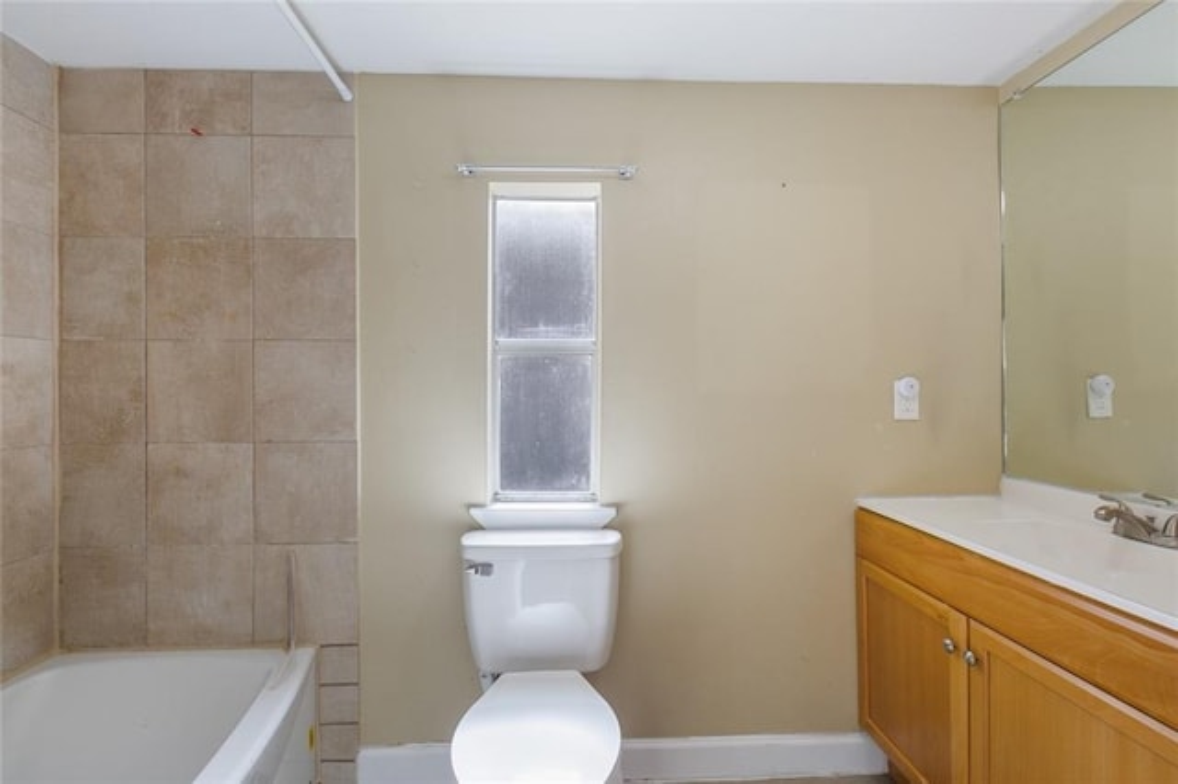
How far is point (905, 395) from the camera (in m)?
1.79
